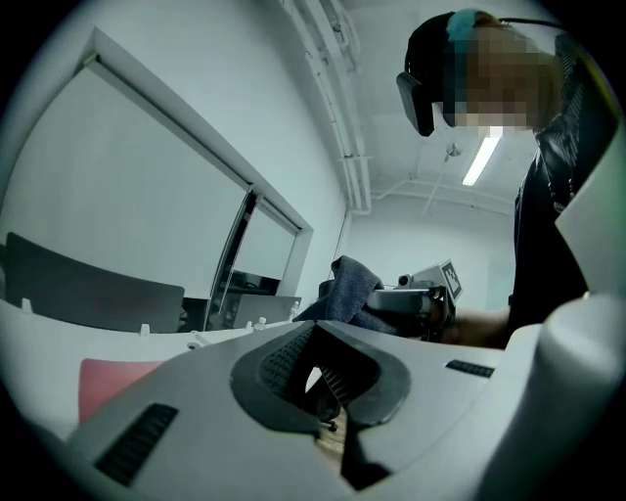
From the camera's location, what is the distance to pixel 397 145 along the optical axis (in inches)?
68.33

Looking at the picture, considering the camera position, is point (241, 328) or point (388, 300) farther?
point (241, 328)

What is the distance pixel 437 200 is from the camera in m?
2.506

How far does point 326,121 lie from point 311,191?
0.876 metres

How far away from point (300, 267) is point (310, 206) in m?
0.684

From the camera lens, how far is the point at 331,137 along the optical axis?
157.7 centimetres

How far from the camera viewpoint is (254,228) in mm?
1202

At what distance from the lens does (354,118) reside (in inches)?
53.36

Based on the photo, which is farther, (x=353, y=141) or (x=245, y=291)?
(x=353, y=141)

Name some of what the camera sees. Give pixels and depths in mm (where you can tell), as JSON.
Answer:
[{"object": "white wall", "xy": [292, 128], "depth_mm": 1088}, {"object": "strip light", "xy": [484, 156]}]

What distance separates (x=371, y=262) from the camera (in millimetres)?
2625

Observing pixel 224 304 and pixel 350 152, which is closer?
pixel 224 304

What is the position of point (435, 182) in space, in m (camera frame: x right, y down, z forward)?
(2.187, -1.219, 2.070)

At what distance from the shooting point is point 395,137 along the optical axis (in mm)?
1621

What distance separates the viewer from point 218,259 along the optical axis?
0.890 m

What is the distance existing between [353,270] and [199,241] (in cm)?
93.8

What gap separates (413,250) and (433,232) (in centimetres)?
60.1

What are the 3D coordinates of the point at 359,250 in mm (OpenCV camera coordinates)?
(871, 15, 2756)
